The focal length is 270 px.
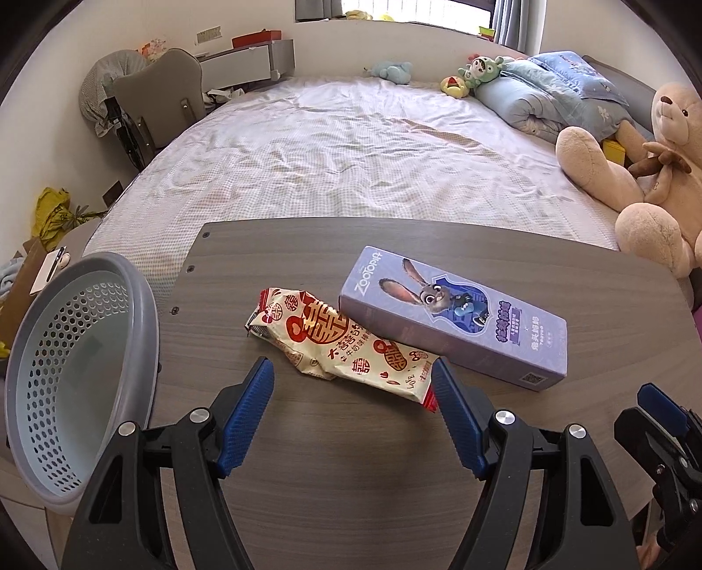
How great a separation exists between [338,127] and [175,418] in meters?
0.704

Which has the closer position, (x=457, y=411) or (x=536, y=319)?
(x=457, y=411)

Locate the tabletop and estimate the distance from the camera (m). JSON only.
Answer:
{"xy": [351, 460], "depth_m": 0.129}

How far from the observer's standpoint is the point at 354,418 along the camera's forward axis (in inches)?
5.60

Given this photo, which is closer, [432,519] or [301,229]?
[432,519]

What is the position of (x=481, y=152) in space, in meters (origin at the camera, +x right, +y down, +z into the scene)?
(0.330, -0.374, 0.558)

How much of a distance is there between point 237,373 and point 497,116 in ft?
4.291

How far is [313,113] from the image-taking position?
679 mm

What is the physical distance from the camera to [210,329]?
6.76 inches

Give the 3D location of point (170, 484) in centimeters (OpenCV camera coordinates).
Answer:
(-11.3, 11.5, 10.9)

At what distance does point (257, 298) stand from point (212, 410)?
0.118 metres

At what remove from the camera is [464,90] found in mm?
964

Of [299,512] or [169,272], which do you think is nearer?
[299,512]

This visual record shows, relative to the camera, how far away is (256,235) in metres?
0.224

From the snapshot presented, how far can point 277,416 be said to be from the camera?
0.464ft

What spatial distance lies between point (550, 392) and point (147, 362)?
11.04 inches

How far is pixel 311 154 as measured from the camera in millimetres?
507

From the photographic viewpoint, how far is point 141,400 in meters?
0.127
